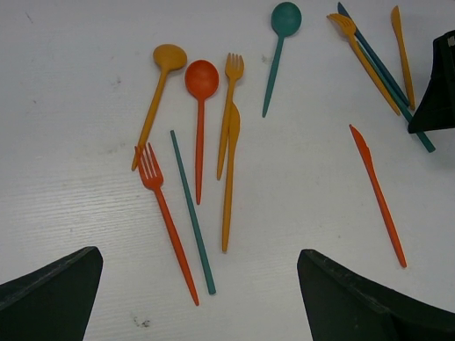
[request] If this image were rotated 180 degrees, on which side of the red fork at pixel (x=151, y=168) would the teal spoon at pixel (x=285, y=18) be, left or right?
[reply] Left.
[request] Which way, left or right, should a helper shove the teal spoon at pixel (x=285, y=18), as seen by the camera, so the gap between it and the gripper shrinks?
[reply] Left.
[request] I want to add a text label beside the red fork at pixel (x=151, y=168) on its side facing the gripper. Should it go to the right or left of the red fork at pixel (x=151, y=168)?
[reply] Right.
